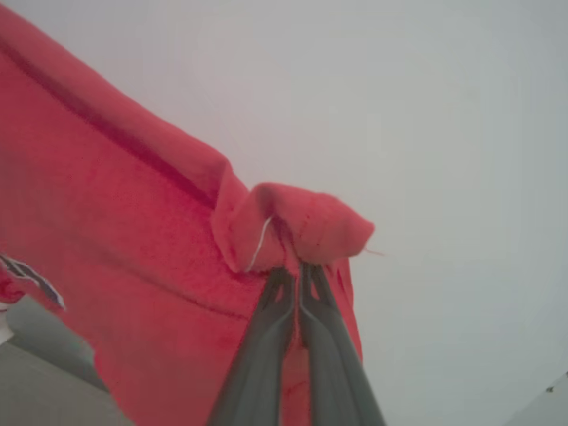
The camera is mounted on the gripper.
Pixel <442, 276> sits 33.4 centimeters from the camera.
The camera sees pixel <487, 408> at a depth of 37.7 centimeters.
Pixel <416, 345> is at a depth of 35.7 centimeters.
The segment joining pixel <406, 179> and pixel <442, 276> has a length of 12.2 centimeters.
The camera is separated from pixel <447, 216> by 35.5 centimeters.
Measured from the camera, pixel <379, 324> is 36.5 centimeters away.
